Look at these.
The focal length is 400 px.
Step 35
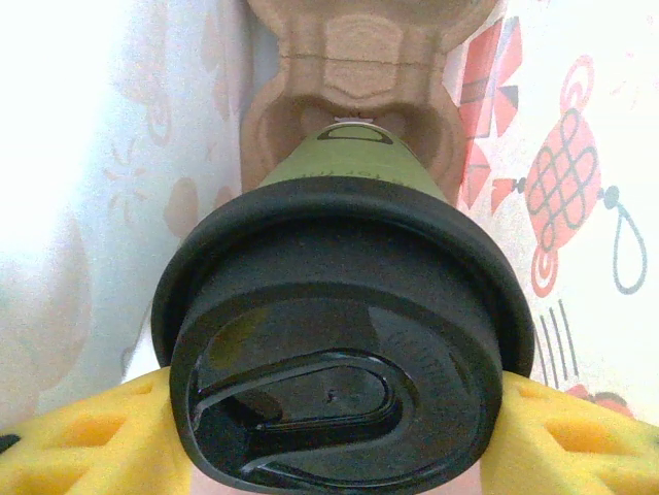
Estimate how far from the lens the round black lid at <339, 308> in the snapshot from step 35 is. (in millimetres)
About 68 millimetres
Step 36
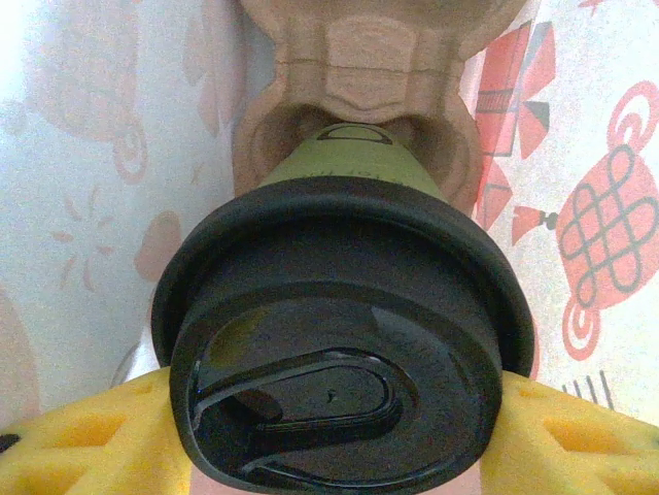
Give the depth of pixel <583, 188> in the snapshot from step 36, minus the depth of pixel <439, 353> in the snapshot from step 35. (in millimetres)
37 millimetres
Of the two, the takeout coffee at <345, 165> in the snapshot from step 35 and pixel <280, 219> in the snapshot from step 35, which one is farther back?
The takeout coffee at <345, 165> in the snapshot from step 35
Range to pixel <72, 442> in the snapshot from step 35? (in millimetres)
About 70 millimetres
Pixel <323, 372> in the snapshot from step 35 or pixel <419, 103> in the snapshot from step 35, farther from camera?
Pixel <419, 103> in the snapshot from step 35
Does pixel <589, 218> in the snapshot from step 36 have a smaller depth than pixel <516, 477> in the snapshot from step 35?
No
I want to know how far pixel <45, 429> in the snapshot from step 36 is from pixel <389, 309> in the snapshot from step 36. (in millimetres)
About 61 millimetres
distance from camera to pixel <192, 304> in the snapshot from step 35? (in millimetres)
About 75 millimetres
